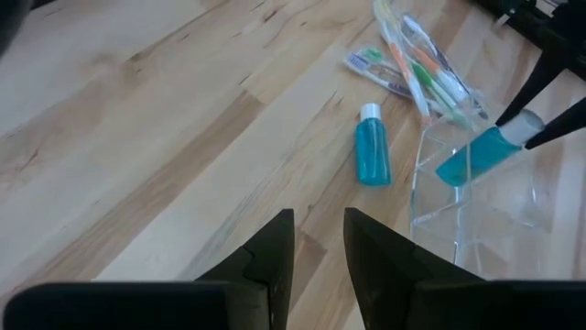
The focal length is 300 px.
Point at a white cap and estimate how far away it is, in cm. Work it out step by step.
Location: (526, 125)
Endpoints: (514, 117), (530, 138)
Size in pixels = sqrt((530 - 514)^2 + (138 - 117)^2) = 26 px
Physical size: about 2.0 cm
Depth = focal length * physical size / size in pixels = 300 * 2.0 / 26 = 23.1 cm
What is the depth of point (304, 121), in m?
0.316
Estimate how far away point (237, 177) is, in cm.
27.0
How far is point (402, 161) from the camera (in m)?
0.331
